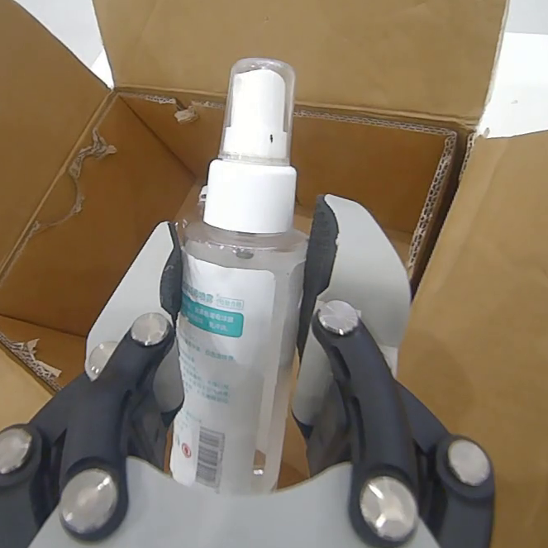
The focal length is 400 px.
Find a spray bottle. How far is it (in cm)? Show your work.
Pixel: (242, 258)
Endpoints: (182, 269), (302, 281)
Apparent span = √((302 - 182)² + (281 - 269)²) = 121 px
Actual span ≈ 3.3 cm
Depth = focal length · actual span / apparent span = 400 · 3.3 / 121 = 10.9 cm
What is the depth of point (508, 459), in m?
0.128
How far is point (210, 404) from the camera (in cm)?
11.3
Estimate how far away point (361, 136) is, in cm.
25.1
